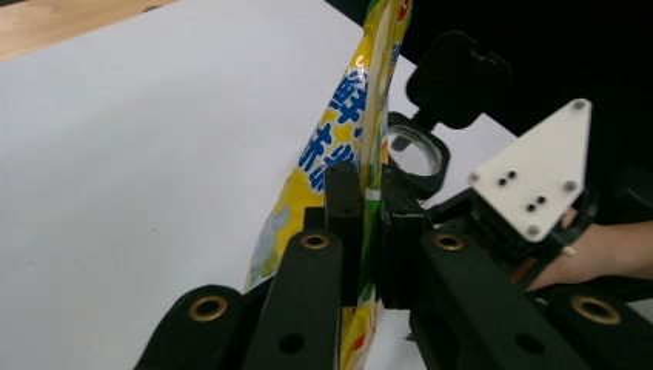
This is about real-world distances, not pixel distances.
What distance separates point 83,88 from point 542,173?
1.221 feet

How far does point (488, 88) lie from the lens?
0.947ft

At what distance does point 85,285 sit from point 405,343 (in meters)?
0.249

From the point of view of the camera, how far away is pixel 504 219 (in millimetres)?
200

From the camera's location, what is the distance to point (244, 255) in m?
0.275

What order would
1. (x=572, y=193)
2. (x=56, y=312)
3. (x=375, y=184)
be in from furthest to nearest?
(x=56, y=312)
(x=572, y=193)
(x=375, y=184)

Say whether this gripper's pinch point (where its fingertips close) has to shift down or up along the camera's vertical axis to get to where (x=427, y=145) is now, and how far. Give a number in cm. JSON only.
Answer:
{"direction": "up", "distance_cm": 3.9}

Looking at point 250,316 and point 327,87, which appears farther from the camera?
point 327,87

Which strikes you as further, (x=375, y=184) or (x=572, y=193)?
(x=572, y=193)

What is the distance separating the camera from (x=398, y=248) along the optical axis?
8.1cm

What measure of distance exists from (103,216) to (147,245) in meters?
0.039

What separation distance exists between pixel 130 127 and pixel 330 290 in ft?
0.998

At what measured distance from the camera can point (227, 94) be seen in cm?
36.1

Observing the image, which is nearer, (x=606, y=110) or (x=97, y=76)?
(x=97, y=76)

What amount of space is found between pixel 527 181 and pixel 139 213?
0.274 metres

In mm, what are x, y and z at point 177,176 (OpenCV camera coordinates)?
(-129, -8, 290)

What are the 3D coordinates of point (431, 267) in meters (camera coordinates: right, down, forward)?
(0.021, 0.017, 0.067)

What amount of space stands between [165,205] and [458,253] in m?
0.258

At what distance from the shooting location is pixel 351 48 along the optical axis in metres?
0.495

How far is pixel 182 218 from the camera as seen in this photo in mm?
272

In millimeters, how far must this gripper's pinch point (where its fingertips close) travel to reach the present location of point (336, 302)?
58

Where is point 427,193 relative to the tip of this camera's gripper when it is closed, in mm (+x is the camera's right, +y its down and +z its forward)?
(74, 5, 167)

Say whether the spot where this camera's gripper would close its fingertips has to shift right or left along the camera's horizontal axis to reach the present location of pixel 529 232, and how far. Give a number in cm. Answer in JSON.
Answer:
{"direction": "right", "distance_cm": 10.6}

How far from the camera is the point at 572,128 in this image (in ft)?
0.642

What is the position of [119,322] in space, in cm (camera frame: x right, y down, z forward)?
(-13.7, 9.1, 21.9)

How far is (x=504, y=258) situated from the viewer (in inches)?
9.24

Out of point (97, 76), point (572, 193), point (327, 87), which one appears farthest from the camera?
point (327, 87)
